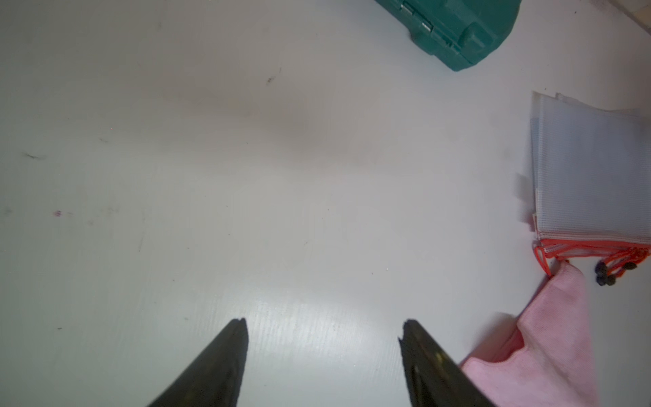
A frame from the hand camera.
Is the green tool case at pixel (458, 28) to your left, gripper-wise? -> No
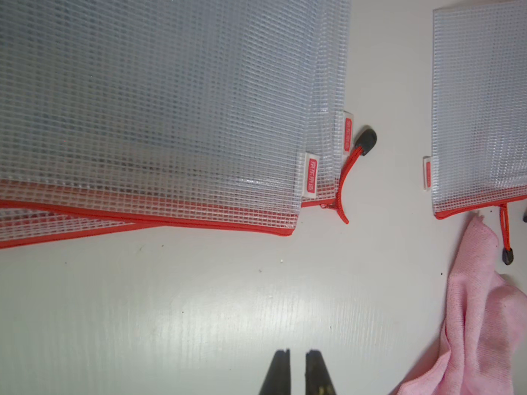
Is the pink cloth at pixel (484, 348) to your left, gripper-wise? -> No
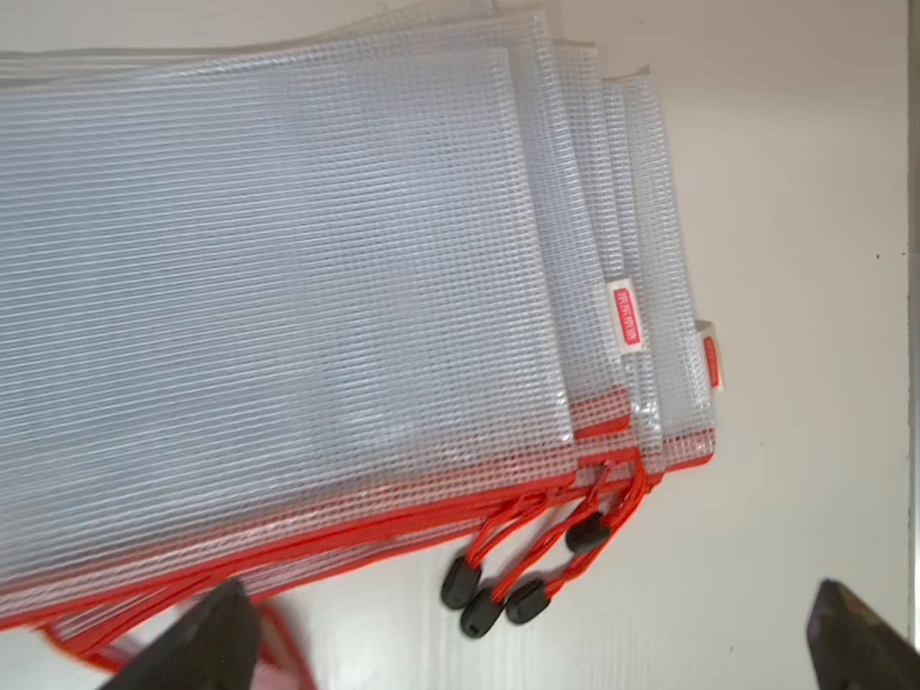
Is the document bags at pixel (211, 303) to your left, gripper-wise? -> Yes
